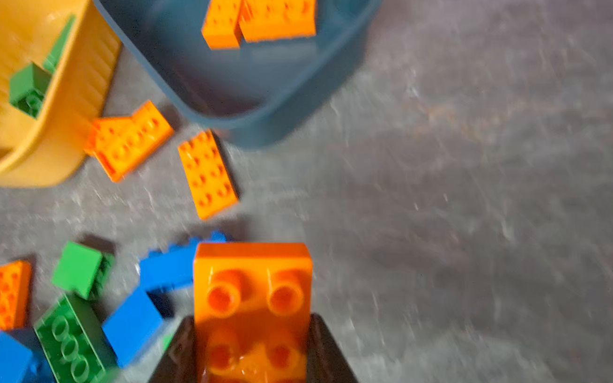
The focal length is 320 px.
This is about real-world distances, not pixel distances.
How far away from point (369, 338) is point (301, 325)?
0.13 metres

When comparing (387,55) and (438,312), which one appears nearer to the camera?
(438,312)

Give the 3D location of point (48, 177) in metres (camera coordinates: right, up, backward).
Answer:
(-0.229, 0.010, -0.243)

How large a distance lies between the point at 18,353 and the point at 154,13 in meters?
0.31

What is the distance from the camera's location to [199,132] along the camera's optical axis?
262 mm

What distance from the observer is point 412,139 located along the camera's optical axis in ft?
0.78

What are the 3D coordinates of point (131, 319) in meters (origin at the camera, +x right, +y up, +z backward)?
(-0.121, -0.083, -0.209)

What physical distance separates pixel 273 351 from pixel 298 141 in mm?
175

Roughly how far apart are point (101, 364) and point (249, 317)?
6.96 inches

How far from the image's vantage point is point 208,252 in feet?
0.28

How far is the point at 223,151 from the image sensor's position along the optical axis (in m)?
0.25

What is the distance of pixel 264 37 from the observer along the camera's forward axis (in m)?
0.27

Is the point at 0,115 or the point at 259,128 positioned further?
the point at 0,115

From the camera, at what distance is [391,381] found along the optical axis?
19.9 centimetres

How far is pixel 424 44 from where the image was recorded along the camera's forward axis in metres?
0.26

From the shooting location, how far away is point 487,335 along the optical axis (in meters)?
0.20

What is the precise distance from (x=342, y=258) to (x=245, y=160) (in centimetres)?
9.9

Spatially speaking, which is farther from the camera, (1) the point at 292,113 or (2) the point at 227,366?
(1) the point at 292,113

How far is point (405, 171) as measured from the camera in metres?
0.23

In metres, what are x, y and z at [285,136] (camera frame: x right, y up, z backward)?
(-0.018, 0.040, -0.242)

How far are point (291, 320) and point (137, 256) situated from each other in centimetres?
19.8

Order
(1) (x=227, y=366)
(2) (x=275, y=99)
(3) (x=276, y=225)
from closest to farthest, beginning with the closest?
(1) (x=227, y=366) < (2) (x=275, y=99) < (3) (x=276, y=225)

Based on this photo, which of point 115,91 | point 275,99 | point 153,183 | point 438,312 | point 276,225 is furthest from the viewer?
point 115,91
